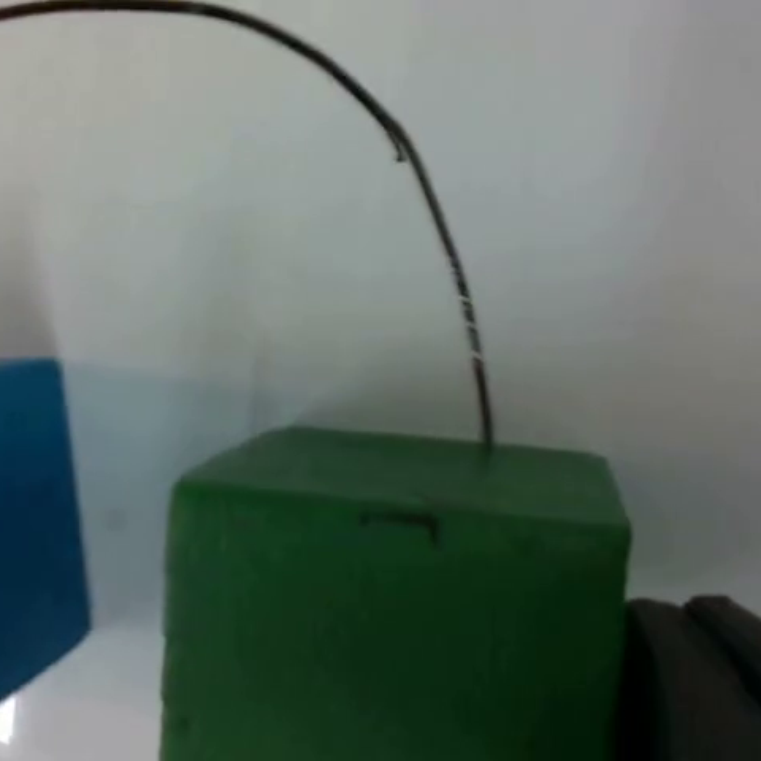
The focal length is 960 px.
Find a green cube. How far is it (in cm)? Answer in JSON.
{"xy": [390, 598], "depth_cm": 10.1}
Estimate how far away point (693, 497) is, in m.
0.14
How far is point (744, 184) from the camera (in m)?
0.14
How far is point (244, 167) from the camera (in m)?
0.15
